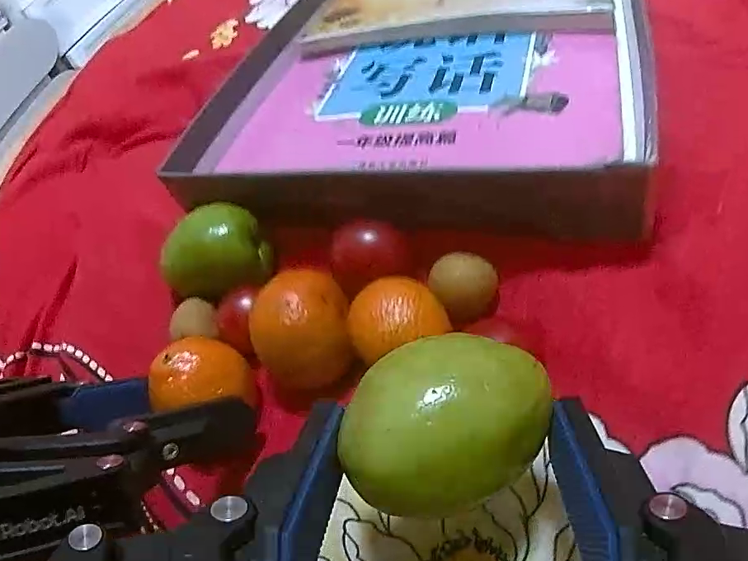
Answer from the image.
the green fruit at (444,421) breadth - 44 millimeters.
depth to the red tomato at (366,250) - 182 millimeters.
measured depth of the green fruit at (444,421) - 98 millimeters.
